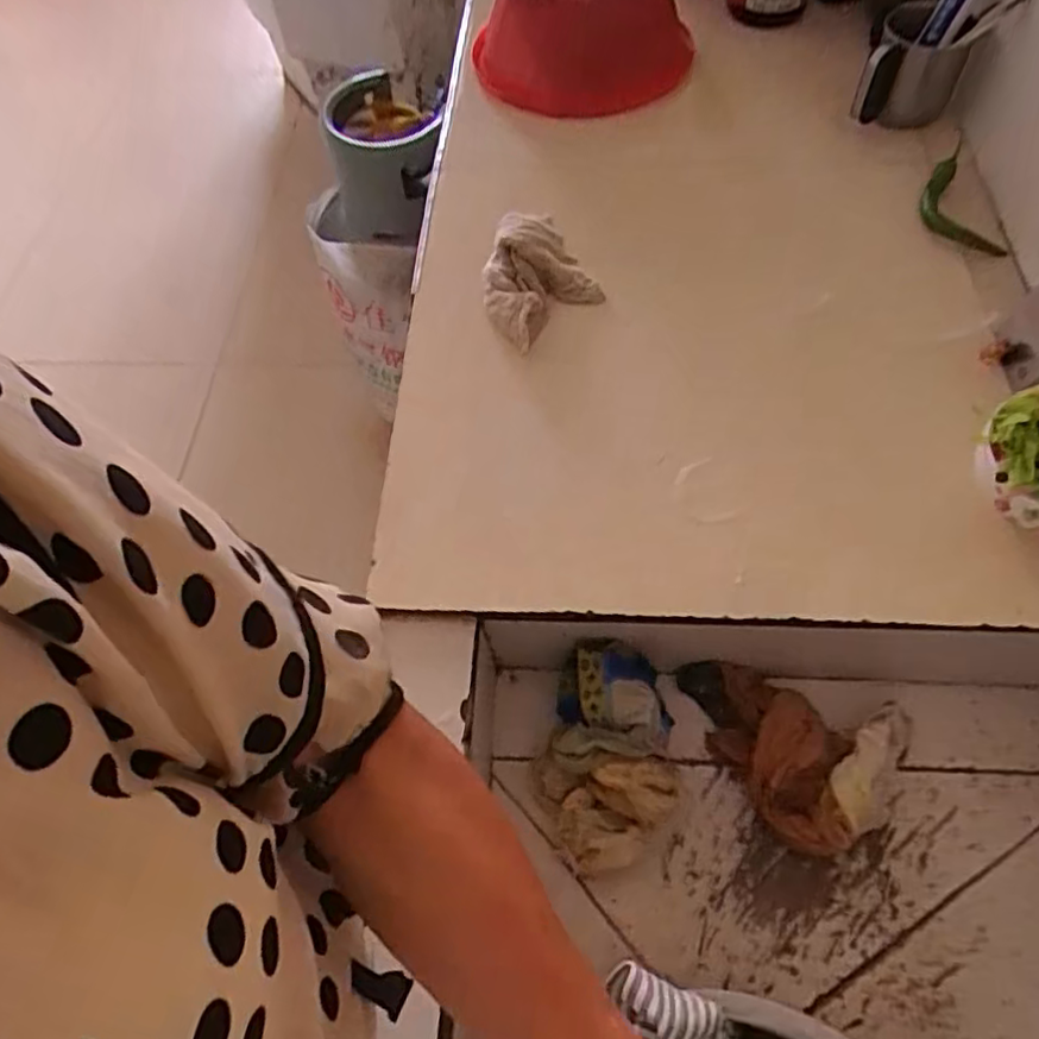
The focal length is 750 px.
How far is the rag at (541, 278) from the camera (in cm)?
82.4
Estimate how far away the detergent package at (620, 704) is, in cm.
66.7
